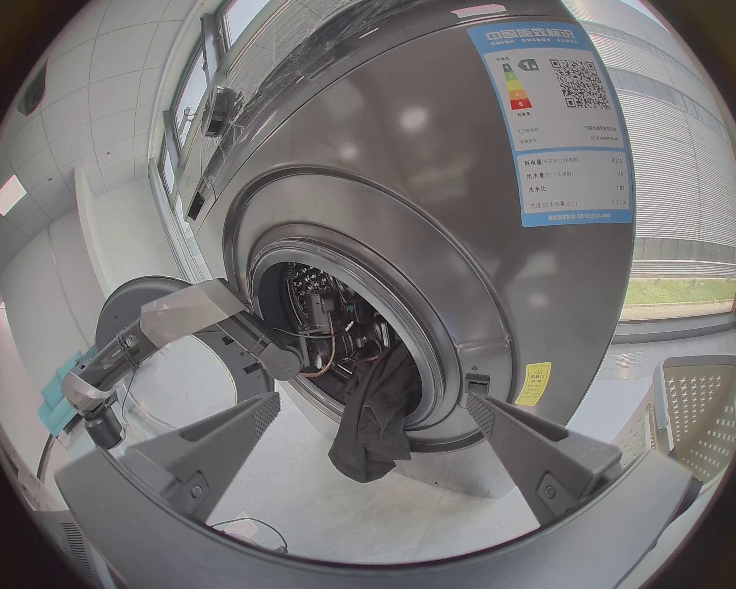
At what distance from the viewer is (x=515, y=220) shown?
0.084 m

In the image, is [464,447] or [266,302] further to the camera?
[266,302]

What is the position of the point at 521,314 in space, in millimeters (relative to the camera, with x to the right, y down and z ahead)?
(95, 13, 105)

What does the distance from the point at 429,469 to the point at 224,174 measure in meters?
0.589

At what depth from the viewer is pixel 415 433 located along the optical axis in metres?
0.262

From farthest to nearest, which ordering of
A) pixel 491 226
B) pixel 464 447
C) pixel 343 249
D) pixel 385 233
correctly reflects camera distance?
1. pixel 464 447
2. pixel 343 249
3. pixel 385 233
4. pixel 491 226

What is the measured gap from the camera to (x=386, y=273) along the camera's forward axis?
153 millimetres

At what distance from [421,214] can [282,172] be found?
12.2cm

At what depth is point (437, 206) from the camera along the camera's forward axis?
103 millimetres

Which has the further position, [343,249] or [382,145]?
[343,249]

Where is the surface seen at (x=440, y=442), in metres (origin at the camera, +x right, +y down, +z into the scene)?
(0.105, 0.218, 0.240)

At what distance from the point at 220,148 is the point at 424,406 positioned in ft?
1.215

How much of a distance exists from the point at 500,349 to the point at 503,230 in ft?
0.287

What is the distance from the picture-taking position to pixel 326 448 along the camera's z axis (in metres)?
0.556

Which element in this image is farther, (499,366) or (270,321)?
(270,321)

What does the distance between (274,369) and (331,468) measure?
0.483 metres

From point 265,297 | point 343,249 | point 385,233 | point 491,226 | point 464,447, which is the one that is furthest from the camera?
point 265,297

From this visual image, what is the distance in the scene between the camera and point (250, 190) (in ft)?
0.574

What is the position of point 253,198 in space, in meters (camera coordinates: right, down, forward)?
(-0.122, -0.103, 0.183)

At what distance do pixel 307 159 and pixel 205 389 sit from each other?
1.439ft

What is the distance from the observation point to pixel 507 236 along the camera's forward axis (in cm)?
9.0

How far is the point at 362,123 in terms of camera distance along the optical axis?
9.5 cm

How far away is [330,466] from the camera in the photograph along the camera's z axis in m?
0.495
